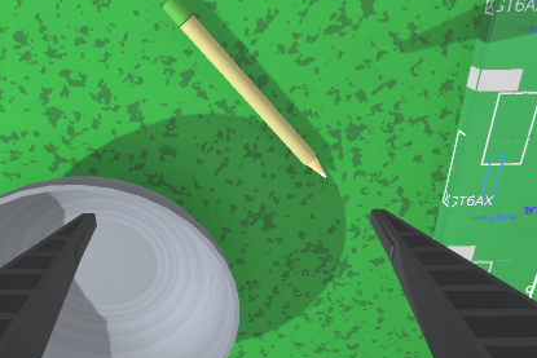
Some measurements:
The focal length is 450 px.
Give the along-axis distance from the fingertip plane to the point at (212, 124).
Estimated 10.7 centimetres.

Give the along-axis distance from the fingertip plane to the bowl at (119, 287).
Estimated 10.1 centimetres.

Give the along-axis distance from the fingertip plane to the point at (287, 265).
Estimated 11.1 centimetres.

